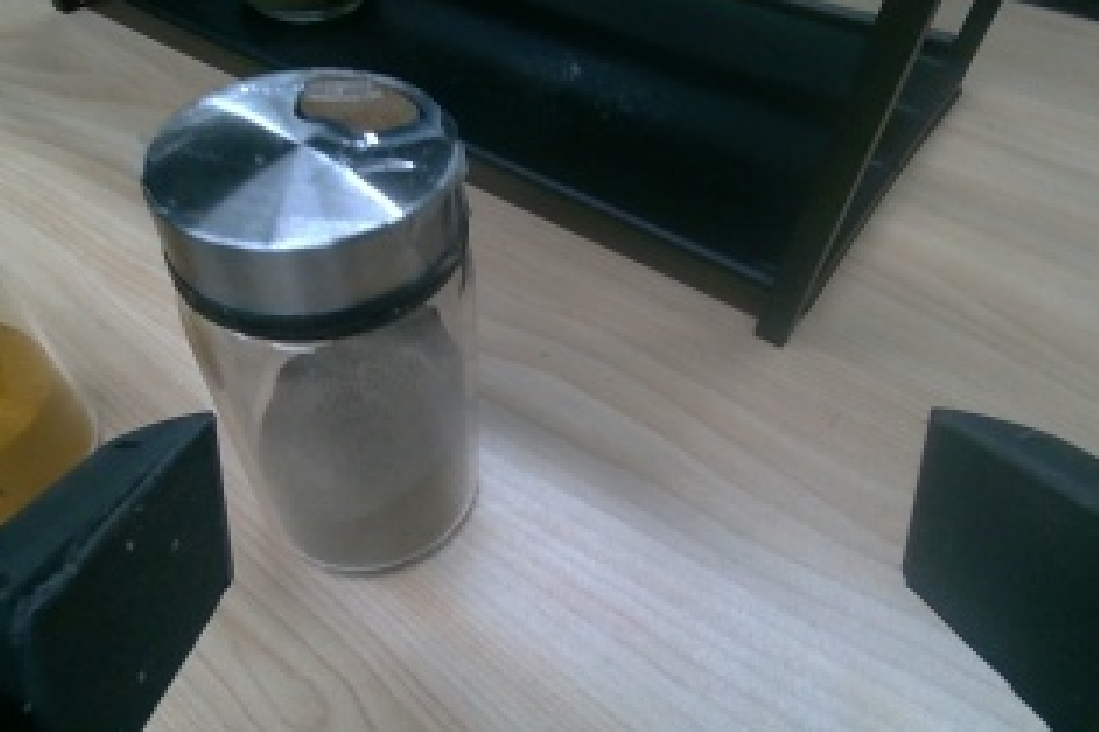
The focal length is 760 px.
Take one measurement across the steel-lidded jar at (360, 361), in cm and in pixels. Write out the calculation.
True size ≈ 12.3 cm
Opposite edges: (275, 75), (418, 556)
Size in pixels = √((418 - 275)² + (556 - 75)²) = 502 px
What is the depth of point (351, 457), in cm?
16.9
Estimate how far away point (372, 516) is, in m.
0.187
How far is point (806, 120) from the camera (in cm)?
30.9
